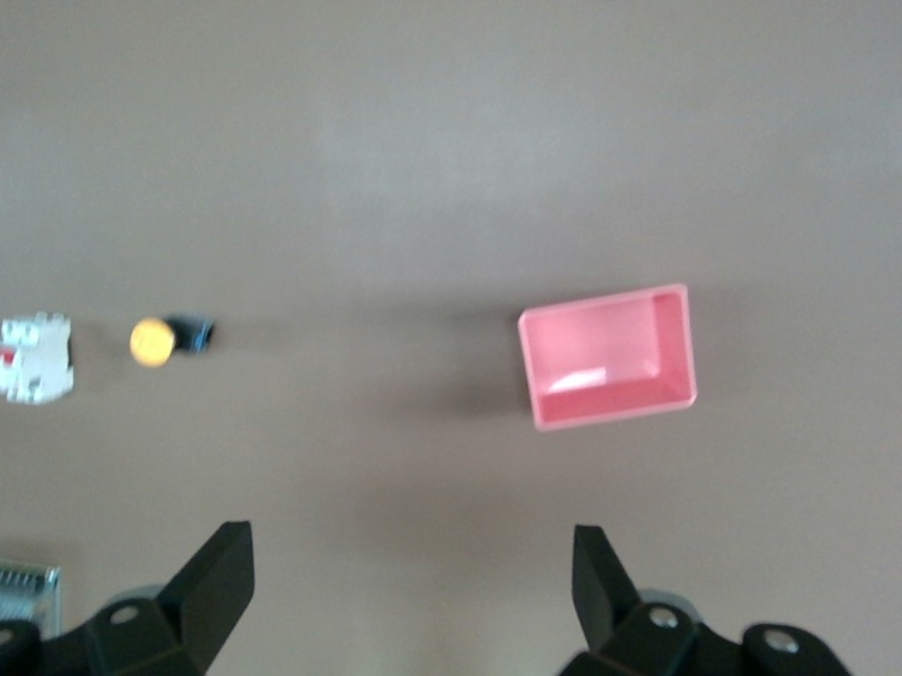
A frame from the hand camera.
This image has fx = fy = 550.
Which is longer, physically speaking: the yellow button or the pink plastic bin located at (x=609, y=358)? pink plastic bin
Horizontal position check: is the yellow button right or left of the pink plastic bin located at (x=609, y=358) in the image? left
